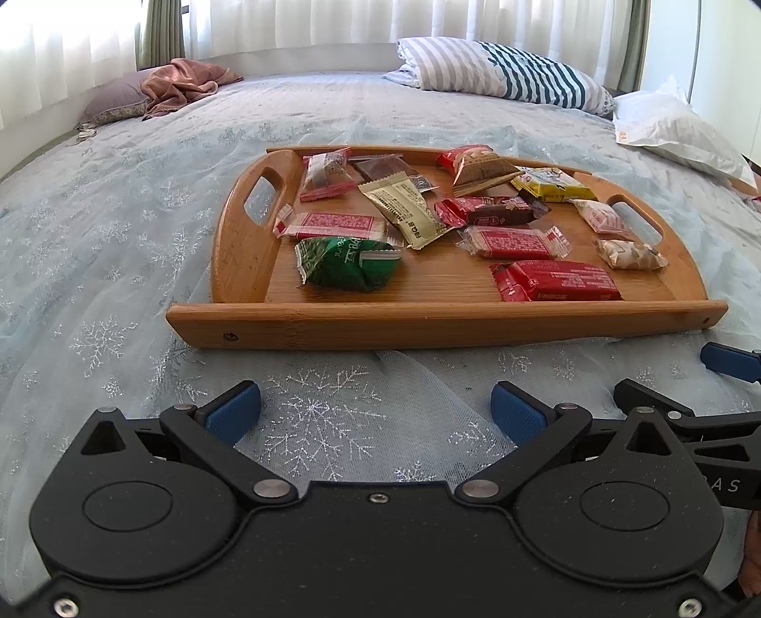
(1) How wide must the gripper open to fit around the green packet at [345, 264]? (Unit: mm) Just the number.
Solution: 29
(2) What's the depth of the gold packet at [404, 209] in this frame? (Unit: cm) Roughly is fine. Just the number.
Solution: 24
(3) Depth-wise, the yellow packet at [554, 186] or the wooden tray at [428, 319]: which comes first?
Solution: wooden tray
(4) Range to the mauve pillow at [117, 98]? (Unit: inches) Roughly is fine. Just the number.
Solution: 31
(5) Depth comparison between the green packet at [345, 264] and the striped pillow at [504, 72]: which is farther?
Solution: striped pillow
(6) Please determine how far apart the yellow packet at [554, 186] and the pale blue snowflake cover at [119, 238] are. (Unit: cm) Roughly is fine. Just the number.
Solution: 39
